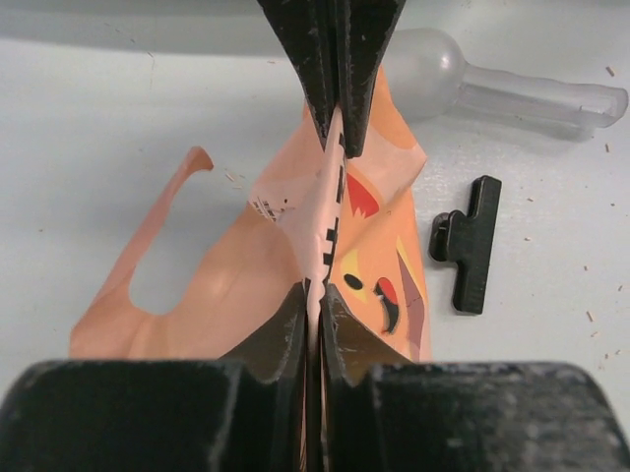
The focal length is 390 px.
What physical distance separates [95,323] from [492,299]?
11.53 inches

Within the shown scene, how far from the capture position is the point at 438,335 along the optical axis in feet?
0.92

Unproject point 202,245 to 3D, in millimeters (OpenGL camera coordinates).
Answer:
(-88, -5, -291)

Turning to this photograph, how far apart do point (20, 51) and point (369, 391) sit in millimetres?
411

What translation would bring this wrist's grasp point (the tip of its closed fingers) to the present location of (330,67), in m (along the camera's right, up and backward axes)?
(0.005, 0.066, 0.042)

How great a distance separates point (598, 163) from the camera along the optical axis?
0.959ft

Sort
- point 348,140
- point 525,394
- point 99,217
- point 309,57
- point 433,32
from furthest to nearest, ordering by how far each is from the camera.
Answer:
point 99,217 → point 433,32 → point 348,140 → point 309,57 → point 525,394

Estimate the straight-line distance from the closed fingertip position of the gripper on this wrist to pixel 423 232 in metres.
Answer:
0.16

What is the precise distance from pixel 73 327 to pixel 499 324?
0.31 meters

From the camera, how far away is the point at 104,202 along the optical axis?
0.30 metres

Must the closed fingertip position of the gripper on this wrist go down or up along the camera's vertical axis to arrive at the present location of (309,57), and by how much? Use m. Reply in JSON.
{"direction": "up", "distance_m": 0.067}

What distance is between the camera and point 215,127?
0.30 meters

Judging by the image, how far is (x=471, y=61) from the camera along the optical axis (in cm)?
30.5

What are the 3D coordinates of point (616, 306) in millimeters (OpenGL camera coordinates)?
(219, -49, -279)

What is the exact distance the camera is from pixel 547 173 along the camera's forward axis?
29.2 cm

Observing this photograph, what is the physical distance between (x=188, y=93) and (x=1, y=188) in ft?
0.54

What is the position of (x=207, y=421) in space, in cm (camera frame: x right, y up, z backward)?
(-0.9, -1.5, -3.1)

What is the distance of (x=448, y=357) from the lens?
27.7 centimetres

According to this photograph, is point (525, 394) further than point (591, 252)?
No

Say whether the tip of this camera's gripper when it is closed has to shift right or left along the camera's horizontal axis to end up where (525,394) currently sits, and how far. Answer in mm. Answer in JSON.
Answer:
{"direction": "right", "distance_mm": 20}

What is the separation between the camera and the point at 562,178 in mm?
291

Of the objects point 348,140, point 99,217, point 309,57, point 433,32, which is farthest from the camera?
point 99,217

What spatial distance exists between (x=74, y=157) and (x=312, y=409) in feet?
0.97

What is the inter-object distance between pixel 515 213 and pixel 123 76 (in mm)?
328

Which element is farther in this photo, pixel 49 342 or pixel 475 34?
pixel 475 34

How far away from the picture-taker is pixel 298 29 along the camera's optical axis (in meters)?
0.10
